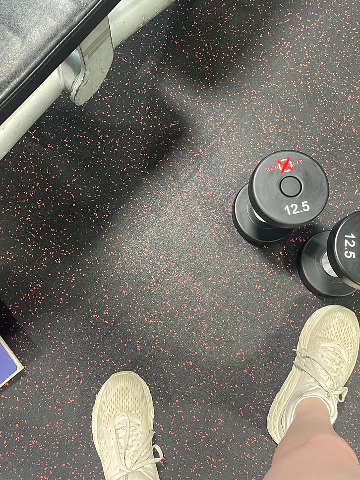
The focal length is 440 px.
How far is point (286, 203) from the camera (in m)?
0.799
